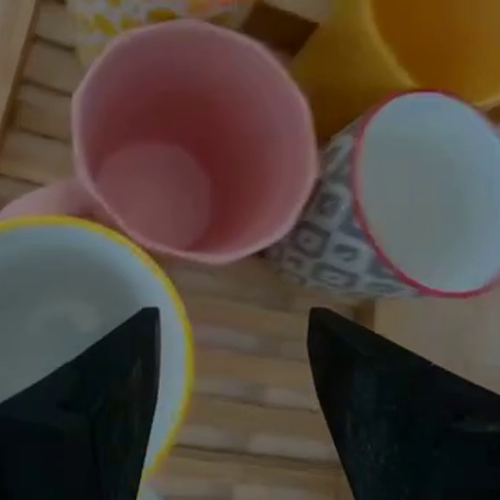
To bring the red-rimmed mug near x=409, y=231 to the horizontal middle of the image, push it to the left.
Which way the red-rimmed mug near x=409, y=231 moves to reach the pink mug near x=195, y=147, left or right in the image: left.
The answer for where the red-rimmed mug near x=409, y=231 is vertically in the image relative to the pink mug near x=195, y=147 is down.
